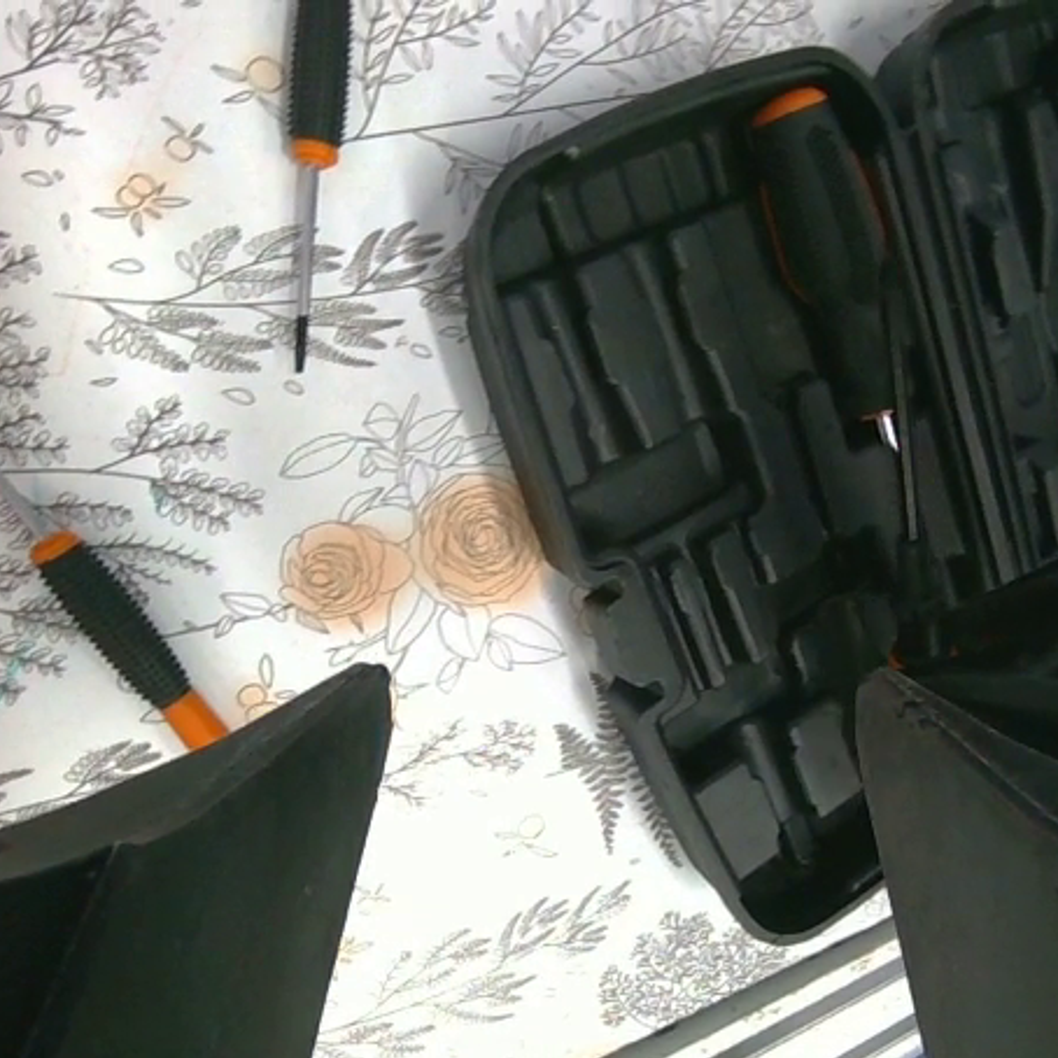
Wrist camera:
If you measured straight from the small screwdriver seen at x=826, y=215 to the black tool case seen at x=700, y=483 with a ruler, what would you get?
(1) 0.084 m (2) 0.136 m (3) 0.052 m (4) 0.032 m
Answer: 1
Please check if the small screwdriver seen at x=826, y=215's width goes beyond 0.06 m.
(1) Yes (2) No
Answer: 2
Guess the length of the small screwdriver seen at x=826, y=215.
(1) 0.062 m (2) 0.109 m (3) 0.192 m
Answer: 2
what depth is the black tool case at
(1) 0.273 m (2) 0.968 m (3) 0.514 m
Answer: 1
